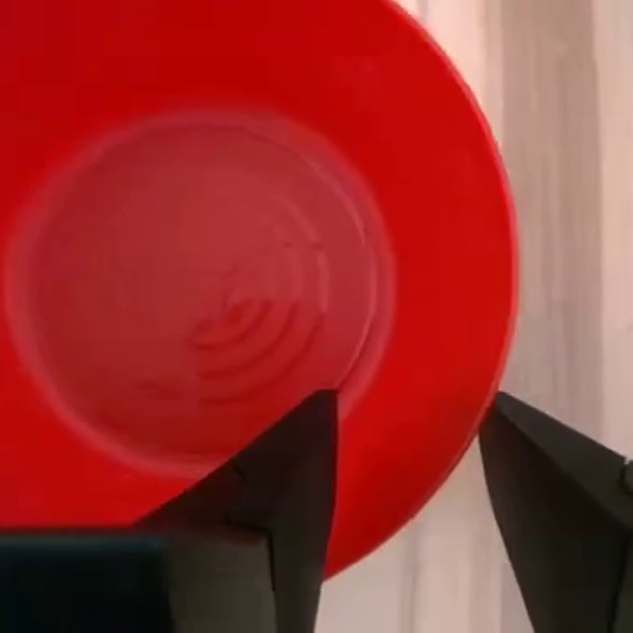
Q: Still short of the red bowl @ (153,208) after the jaws advance 7.1cm straight ahead? (yes/no)
A: No.
Q: Where does the red bowl @ (153,208) sit, left or right, with respect to the gripper?
A: left
